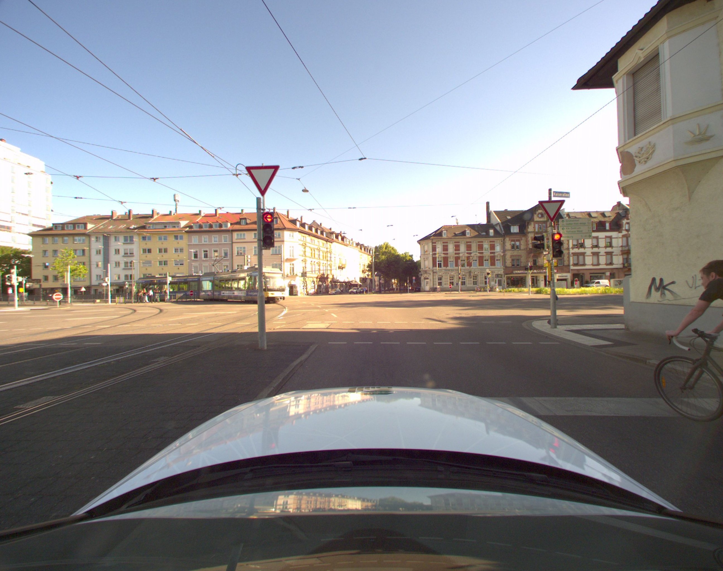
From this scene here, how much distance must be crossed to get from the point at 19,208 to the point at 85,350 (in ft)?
383

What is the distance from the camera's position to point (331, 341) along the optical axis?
7323 millimetres

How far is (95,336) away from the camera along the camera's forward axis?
8.58m

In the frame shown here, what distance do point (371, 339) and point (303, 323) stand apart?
4040mm

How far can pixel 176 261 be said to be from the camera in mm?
58542

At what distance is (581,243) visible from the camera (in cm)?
5708

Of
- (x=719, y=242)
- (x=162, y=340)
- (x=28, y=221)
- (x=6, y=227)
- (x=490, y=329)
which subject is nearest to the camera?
(x=719, y=242)

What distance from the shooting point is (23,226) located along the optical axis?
76891 mm

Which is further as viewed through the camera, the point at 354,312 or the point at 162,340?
the point at 354,312

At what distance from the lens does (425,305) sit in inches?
729

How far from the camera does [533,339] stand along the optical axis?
7.33 meters

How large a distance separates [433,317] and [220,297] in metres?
26.5

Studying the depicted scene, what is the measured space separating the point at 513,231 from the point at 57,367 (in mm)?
65229

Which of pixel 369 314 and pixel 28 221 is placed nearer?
pixel 369 314

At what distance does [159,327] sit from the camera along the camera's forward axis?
10.4 meters

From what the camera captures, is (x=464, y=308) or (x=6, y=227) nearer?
(x=464, y=308)

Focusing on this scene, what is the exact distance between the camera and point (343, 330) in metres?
8.75

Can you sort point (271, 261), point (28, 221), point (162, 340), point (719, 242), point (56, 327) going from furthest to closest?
point (28, 221) > point (271, 261) > point (56, 327) > point (162, 340) > point (719, 242)

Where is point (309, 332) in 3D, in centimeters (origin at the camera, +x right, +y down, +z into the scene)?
(-176, 148, 834)

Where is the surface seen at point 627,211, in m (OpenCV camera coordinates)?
(7.30, -2.01, 7.56)

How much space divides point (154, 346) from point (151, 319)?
7.78 m

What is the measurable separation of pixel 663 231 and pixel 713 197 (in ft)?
3.66

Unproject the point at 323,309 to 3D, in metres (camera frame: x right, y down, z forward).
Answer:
(-2.67, 1.54, 16.76)
